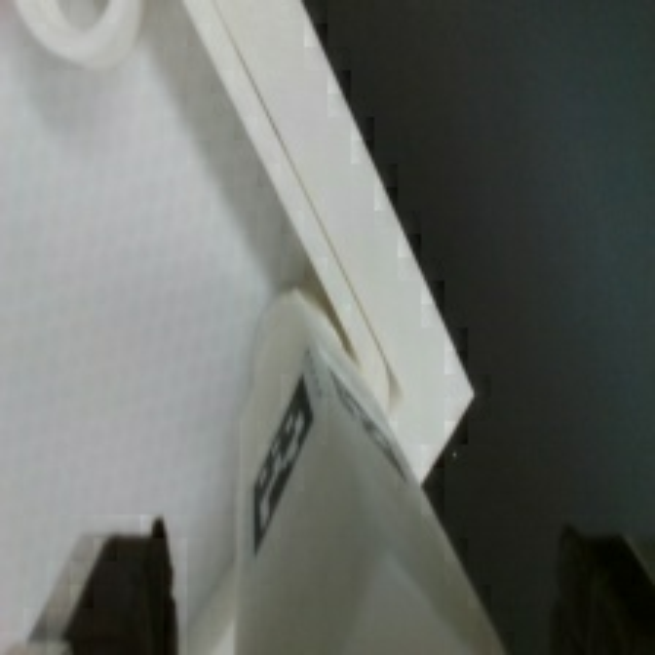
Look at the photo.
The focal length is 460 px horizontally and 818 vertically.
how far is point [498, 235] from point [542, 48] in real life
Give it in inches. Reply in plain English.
My estimate is 1.8 in.
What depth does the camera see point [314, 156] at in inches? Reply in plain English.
Somewhere near 6.0 in.
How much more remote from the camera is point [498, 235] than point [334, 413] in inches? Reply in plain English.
Point [498, 235] is farther by 4.4 in.
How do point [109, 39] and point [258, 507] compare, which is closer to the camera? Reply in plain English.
Going with point [258, 507].
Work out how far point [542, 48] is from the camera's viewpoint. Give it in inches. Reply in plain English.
7.5 in, roughly.
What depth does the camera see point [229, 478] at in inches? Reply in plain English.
I'd say 7.3 in.
